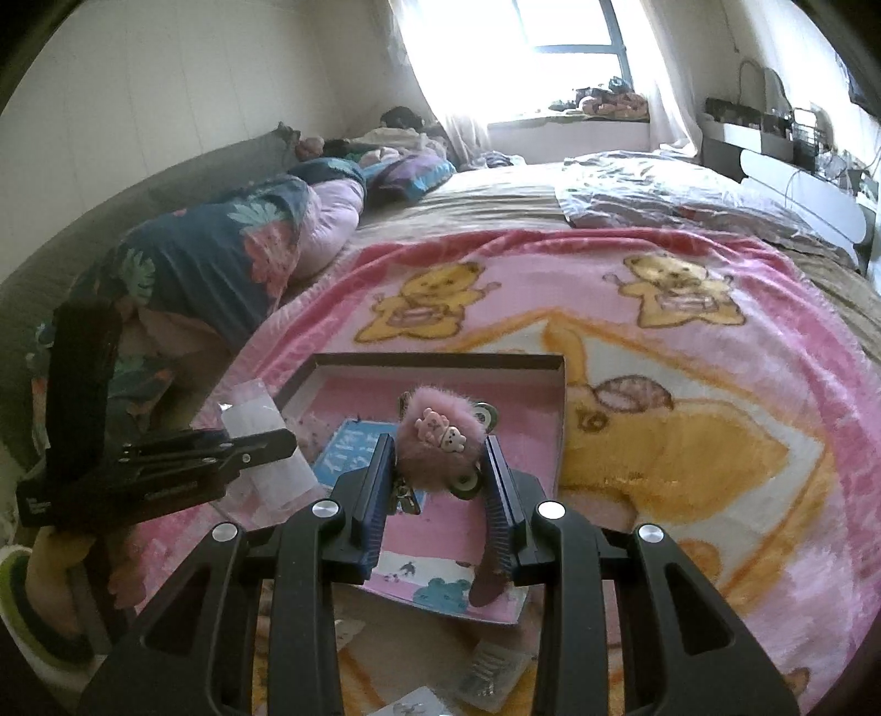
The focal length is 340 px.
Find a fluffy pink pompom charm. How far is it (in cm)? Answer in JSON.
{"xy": [439, 443], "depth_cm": 10.8}
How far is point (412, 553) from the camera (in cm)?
21.8
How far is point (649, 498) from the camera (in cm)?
19.9
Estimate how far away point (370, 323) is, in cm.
50.1
